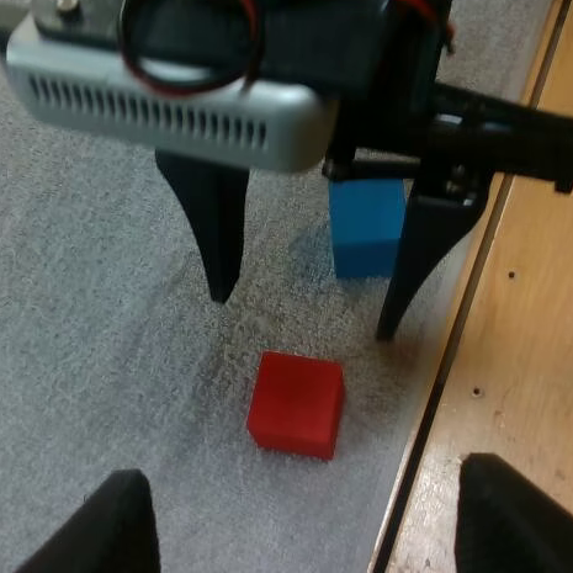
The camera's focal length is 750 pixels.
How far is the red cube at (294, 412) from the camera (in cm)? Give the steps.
Physical size: about 4.9 cm
Edge pixels: (287, 452), (306, 357)
Size in pixels = sqrt((306 - 287)^2 + (452 - 357)^2) = 97 px
Depth = focal length * physical size / size in pixels = 750 * 4.9 / 97 = 37.9 cm
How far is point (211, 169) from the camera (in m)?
0.247
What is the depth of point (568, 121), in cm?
23.0
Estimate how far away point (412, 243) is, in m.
0.251
